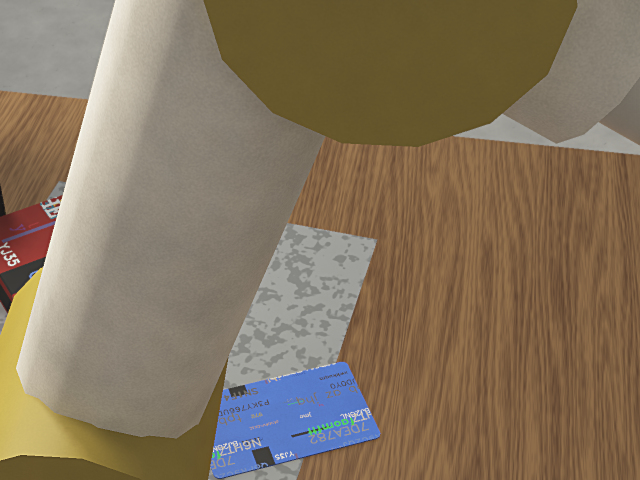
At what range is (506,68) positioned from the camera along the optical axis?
0.298 m

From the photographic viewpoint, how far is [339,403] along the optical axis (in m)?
0.638

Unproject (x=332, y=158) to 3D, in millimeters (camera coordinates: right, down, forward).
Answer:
(8, -52, 791)

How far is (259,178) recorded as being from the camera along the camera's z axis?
0.334 metres

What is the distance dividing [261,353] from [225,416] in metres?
0.048

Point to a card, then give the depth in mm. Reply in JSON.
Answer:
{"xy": [290, 419], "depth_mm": 629}

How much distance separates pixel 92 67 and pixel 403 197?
1.866 m

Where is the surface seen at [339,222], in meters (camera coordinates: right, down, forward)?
(0.012, -0.010, 0.745)

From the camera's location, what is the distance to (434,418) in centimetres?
63.3

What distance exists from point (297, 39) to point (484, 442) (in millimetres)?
368

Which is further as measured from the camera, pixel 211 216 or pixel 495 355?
pixel 495 355

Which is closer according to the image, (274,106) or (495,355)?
(274,106)

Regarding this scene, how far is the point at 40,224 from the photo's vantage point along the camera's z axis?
694mm

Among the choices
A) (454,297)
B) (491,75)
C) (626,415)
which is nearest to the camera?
(491,75)

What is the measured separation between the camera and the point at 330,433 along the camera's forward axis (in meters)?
0.623

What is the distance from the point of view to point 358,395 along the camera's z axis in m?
0.642

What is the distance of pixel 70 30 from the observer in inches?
103.54

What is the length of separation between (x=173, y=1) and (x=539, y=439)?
38.8cm
